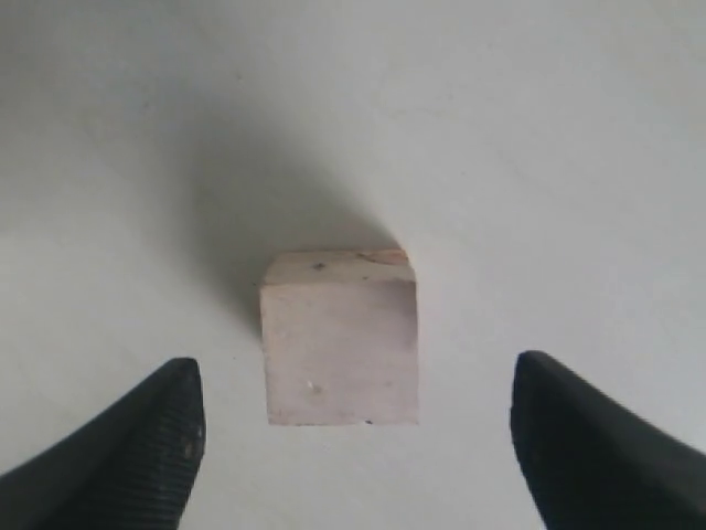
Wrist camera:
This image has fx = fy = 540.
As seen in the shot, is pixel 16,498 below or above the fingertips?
below

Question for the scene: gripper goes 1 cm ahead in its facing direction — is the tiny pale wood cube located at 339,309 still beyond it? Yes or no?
yes

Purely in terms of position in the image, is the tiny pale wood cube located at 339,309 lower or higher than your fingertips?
higher

